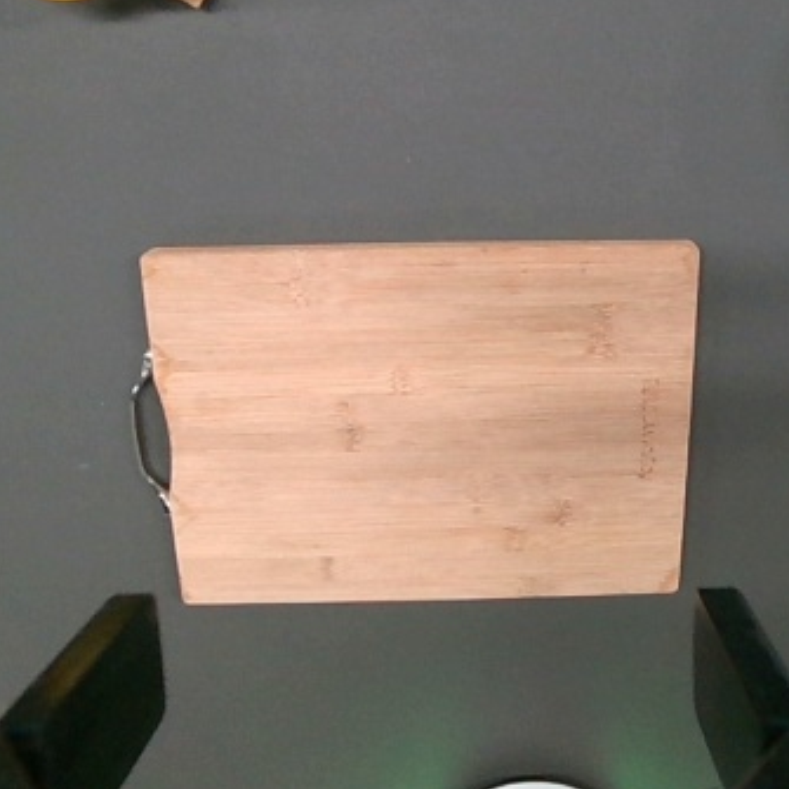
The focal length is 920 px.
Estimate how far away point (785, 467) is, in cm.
59.8
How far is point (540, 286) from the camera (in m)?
0.546
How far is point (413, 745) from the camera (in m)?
0.650
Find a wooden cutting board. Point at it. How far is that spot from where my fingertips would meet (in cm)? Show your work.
Where the fingertips would meet: pixel (430, 649), depth ≈ 16.4 cm
Wooden cutting board: pixel (410, 422), depth ≈ 57.0 cm
Ahead = object depth - fingertip depth = 57.0 - 16.4 = 40.6 cm
Right of the fingertips ≈ -3.7 cm
Down from the fingertips ≈ 1.2 cm
Distance = sqrt(ahead^2 + right^2 + down^2) = sqrt(40.6^2 + (-3.7)^2 + 1.2^2) = 40.8 cm
